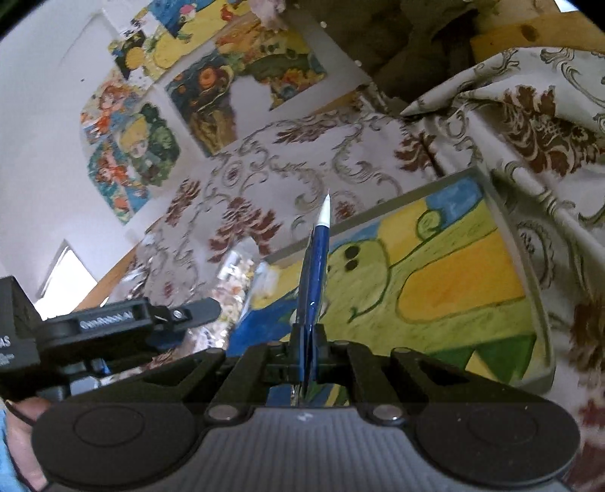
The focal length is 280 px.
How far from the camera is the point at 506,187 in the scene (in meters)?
0.208

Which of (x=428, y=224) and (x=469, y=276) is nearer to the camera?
(x=469, y=276)

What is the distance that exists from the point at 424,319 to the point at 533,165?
0.646 ft

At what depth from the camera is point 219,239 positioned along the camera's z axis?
53.2 cm

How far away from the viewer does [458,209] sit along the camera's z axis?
0.893 feet

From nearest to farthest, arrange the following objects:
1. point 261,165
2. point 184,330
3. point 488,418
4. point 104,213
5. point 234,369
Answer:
point 488,418 < point 234,369 < point 184,330 < point 261,165 < point 104,213

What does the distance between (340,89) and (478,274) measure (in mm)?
855

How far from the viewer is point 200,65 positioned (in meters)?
0.773

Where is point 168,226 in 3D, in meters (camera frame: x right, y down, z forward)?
(-0.367, -0.096, 0.684)

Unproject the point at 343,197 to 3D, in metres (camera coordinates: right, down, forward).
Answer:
(0.059, -0.103, 0.434)

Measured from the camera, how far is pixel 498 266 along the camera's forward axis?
19.6cm

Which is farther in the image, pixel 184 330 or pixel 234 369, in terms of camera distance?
pixel 184 330

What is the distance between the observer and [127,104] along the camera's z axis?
0.827 meters

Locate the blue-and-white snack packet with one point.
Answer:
(314, 273)

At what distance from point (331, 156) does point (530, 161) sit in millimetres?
336

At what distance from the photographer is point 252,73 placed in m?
0.796

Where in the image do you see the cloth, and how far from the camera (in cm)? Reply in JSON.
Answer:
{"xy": [287, 170], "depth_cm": 51.7}

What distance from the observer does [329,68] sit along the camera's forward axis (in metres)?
0.781

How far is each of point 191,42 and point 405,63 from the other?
0.785m
